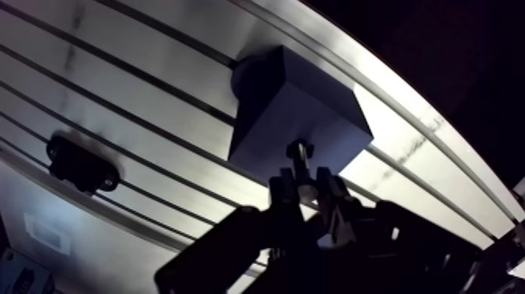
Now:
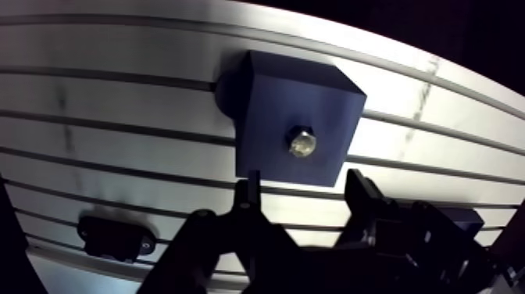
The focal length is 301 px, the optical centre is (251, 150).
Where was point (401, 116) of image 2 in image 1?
[388, 155]
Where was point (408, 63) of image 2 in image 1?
[416, 114]
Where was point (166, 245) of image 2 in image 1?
[126, 188]
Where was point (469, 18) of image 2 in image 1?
[480, 78]
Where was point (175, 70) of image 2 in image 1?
[202, 34]
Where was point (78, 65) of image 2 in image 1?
out of view
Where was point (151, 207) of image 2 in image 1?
[126, 149]
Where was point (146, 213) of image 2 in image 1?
[119, 153]
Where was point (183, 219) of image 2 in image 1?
[153, 170]
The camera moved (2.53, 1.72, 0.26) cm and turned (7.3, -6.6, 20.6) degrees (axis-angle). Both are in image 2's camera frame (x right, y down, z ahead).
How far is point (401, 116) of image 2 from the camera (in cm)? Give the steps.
Match in image 1: (388, 155)
Lens distortion: too large to triangulate
Estimated depth ~ 26.7 cm
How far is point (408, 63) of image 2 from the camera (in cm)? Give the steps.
Match in image 1: (416, 114)
Lens distortion: too large to triangulate
Estimated depth ~ 23.7 cm
